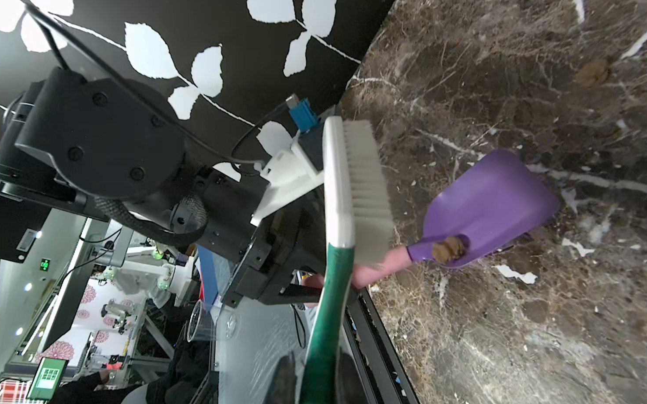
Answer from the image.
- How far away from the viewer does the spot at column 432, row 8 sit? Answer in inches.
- 17.4in.
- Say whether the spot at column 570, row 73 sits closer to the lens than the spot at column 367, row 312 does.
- Yes.
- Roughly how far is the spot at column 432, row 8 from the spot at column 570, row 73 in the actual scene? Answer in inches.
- 10.2in.
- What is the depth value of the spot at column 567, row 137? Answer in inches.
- 9.5in.
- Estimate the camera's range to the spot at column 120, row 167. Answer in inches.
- 5.6in.
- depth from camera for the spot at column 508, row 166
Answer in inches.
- 8.8in.
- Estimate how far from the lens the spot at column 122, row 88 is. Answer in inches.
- 5.8in.
